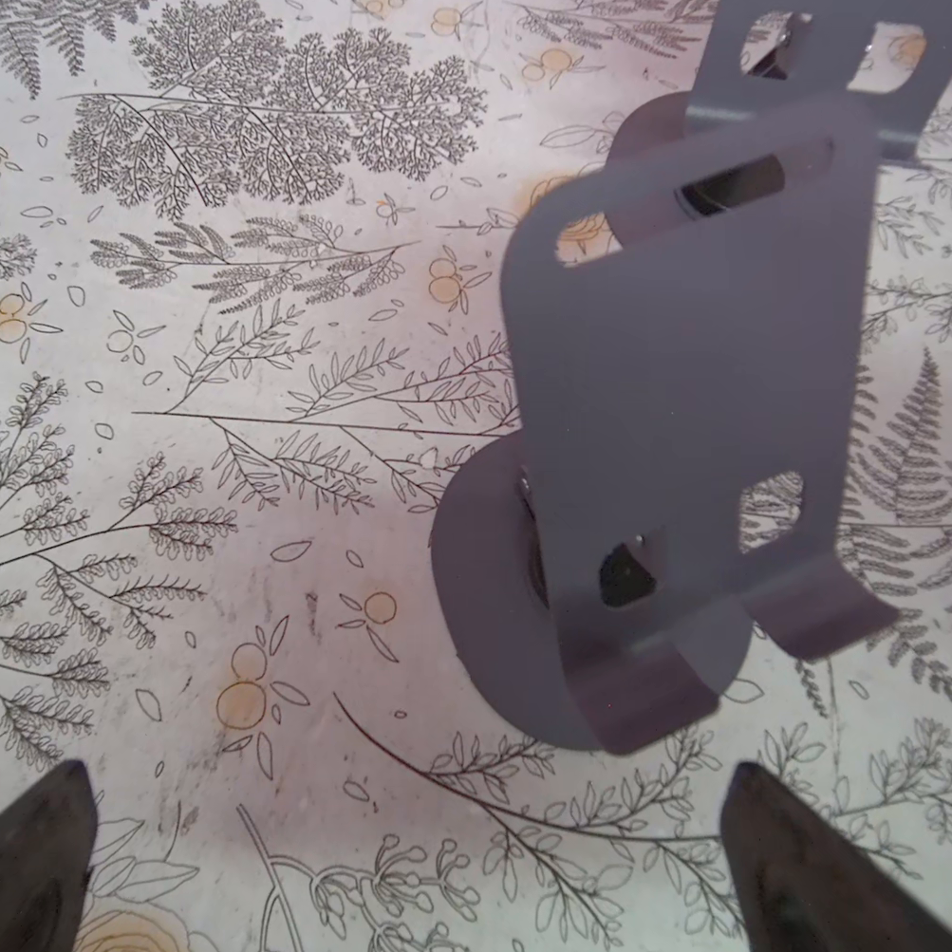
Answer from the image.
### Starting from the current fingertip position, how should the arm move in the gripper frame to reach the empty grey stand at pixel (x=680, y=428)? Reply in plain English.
The empty grey stand at pixel (x=680, y=428) is 43 mm to the right, 43 mm up and 28 mm forward.

